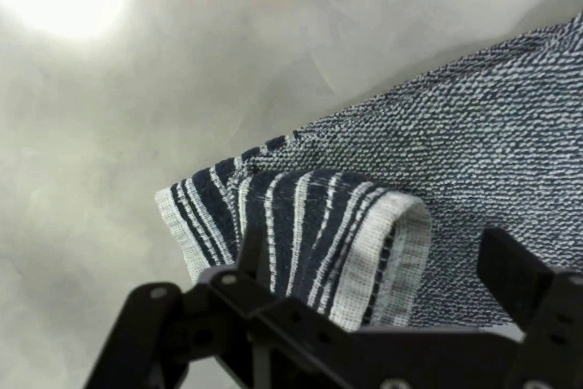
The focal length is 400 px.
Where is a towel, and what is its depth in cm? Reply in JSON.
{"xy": [497, 143], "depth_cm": 23.3}
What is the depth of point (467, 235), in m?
0.248
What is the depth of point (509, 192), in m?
0.238
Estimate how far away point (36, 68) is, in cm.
30.1
